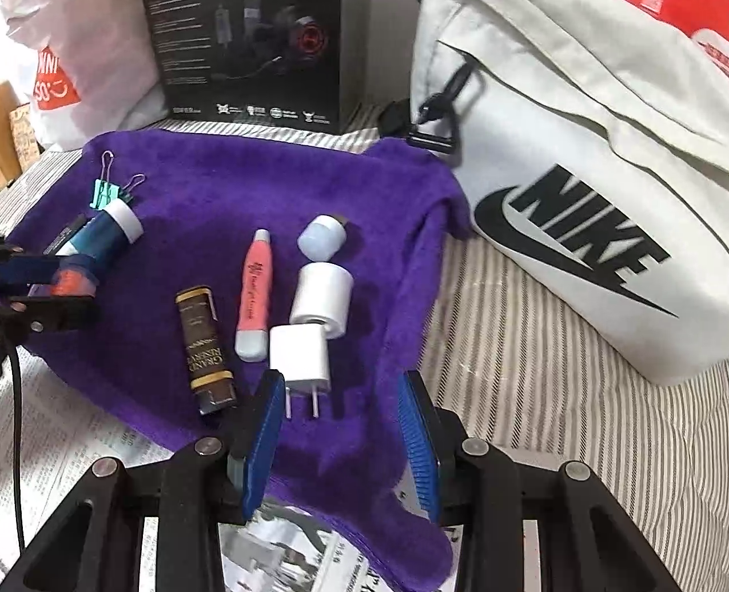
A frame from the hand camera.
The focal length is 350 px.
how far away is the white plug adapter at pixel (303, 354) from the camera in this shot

around 157 mm

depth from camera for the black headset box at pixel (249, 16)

around 220 mm

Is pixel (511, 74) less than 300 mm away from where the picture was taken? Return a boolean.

true

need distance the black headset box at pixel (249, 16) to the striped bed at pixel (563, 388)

around 371 mm

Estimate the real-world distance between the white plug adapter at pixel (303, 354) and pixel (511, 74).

around 189 mm

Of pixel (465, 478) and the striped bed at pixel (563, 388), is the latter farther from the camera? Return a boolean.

true

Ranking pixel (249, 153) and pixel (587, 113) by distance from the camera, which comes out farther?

pixel (249, 153)

